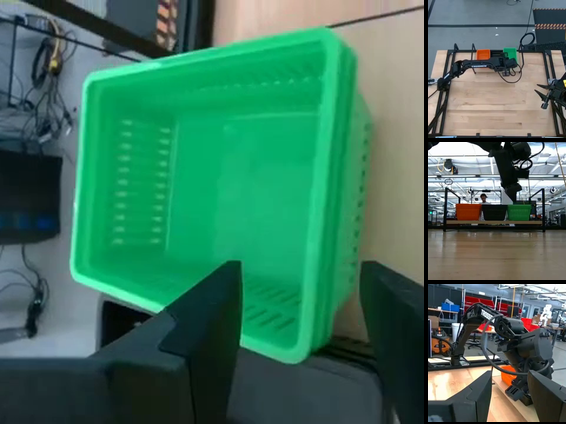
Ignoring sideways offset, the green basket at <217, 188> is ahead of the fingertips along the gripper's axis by 14 cm.
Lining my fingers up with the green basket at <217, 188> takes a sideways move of 4 cm left.
